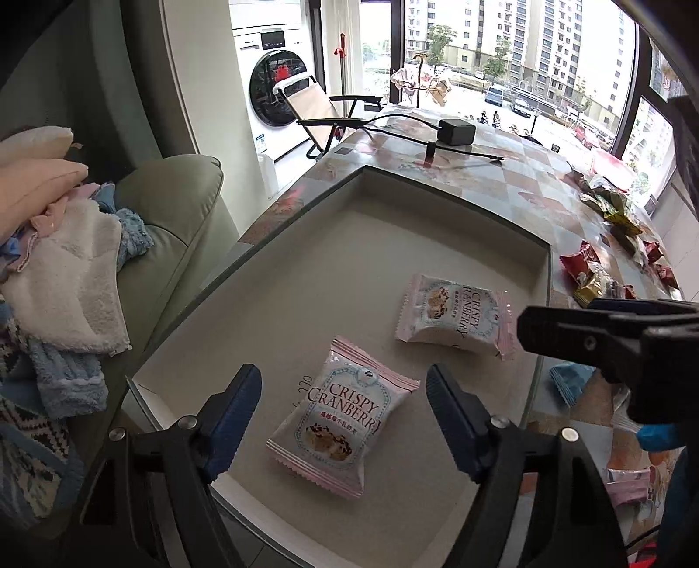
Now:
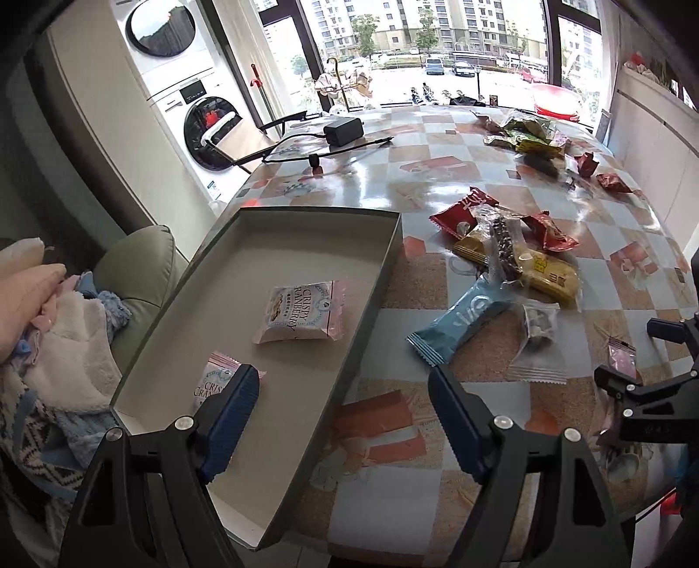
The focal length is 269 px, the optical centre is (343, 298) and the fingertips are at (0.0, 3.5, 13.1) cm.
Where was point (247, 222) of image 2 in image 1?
[364, 184]
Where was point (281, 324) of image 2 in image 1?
[448, 326]
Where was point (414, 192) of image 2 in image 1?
[538, 225]
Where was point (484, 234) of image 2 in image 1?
[599, 291]
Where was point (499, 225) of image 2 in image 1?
[614, 288]
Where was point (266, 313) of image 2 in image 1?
[414, 305]
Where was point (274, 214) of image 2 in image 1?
[404, 186]
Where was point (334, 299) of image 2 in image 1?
[501, 312]
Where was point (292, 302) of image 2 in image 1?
[460, 302]
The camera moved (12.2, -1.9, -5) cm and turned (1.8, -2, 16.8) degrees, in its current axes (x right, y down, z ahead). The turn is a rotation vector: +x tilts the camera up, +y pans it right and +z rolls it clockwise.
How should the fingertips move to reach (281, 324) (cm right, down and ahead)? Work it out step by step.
Match in image 1: (448, 326)
Lens distortion: small
Corrected for the turn = (448, 326) rotated by (-1.8, 2, -16.8) degrees = (464, 301)
Shift in x = 464 - 281 = 183 px
Pixels from centre = 464 - 343 = 121 px
Depth = (focal length * move right - pixels from centre * move ahead) / shift = (269 * 12.2 - 121 * (-5)) / 183 = (3281.8 - (-605)) / 183 = 3886.8 / 183 = 21.2 cm
Right of the camera = (x - centre x) * depth / focal length = (281 - 343) * 21.2 / 269 = -4.9 cm
Down from the camera = (y - centre y) * depth / focal length = (324 - 298) * 21.2 / 269 = 2.0 cm
From the fingertips = (right, down, depth) - fingertips = (-4.9, 2.0, 21.2) - (0.0, 3.5, 13.1) = (-4.9, -1.5, 8.1) cm
Between the fingers? no
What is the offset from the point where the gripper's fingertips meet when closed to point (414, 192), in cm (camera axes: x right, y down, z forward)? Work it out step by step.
Match in image 1: (538, 225)
Lens distortion: too large to triangulate
Depth by eye ~ 30.2 cm
Right of the camera ~ 8.8 cm
Down from the camera ~ -12.9 cm
From the fingertips = (right, down, depth) - fingertips = (8.8, -12.9, 30.2) - (0.0, 3.5, 13.1) = (8.8, -16.4, 17.1) cm
Between the fingers? no
